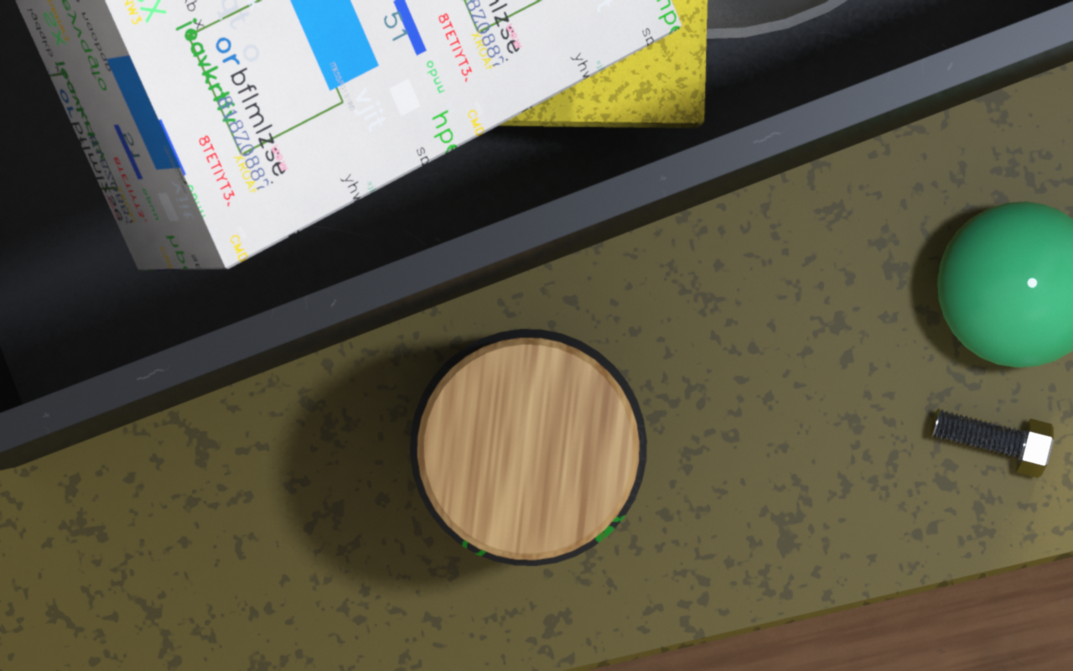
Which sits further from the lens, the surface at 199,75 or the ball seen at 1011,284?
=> the ball seen at 1011,284
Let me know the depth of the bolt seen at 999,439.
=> 120.1 centimetres
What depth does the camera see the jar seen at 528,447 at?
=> 110.3 centimetres
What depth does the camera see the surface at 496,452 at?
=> 110.3 centimetres
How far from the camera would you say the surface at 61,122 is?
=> 121.1 centimetres
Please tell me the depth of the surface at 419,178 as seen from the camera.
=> 121.1 centimetres
